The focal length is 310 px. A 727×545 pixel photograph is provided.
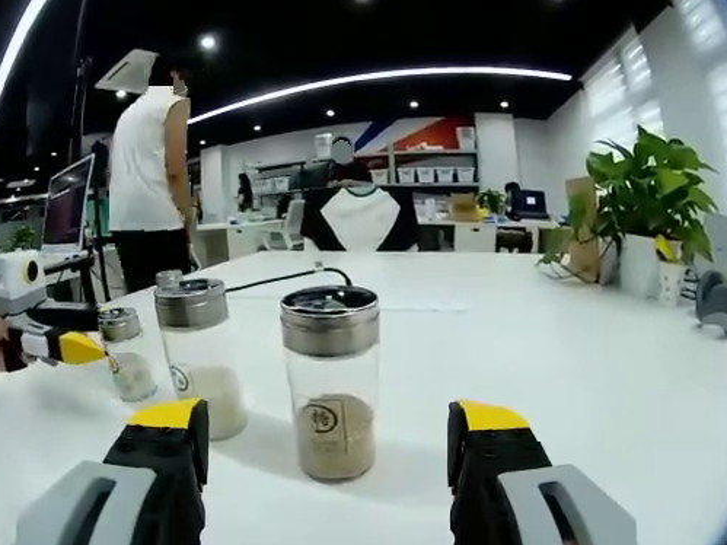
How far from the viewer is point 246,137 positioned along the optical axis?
5367 millimetres

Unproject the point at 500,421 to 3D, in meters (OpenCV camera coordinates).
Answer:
(0.048, 0.051, 0.089)

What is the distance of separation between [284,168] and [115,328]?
5.611 metres

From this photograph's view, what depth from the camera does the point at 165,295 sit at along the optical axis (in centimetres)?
17.2

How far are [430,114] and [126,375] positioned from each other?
18.045ft

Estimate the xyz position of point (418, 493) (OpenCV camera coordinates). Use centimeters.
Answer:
(3.9, 13.8, 15.5)

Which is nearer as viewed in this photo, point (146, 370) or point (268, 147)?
point (146, 370)

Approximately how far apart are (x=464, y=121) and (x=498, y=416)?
548.4 centimetres

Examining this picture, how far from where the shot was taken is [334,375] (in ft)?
0.487

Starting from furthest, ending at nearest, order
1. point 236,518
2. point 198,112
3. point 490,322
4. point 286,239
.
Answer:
point 198,112, point 286,239, point 490,322, point 236,518

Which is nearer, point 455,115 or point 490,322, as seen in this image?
point 490,322

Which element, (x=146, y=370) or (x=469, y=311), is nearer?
(x=146, y=370)

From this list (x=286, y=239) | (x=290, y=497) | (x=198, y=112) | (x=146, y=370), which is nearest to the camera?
(x=290, y=497)

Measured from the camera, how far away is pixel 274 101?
14.736 ft

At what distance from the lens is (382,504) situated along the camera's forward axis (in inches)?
5.78

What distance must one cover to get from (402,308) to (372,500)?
1.213 ft

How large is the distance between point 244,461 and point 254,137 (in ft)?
20.540

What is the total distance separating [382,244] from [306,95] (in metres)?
4.391

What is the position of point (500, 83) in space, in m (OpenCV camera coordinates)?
(2.205, -2.854, 3.760)

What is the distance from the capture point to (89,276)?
0.620 metres

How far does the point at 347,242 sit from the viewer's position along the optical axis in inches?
47.36

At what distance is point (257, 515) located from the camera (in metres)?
0.132

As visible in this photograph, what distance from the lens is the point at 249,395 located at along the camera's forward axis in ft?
0.858
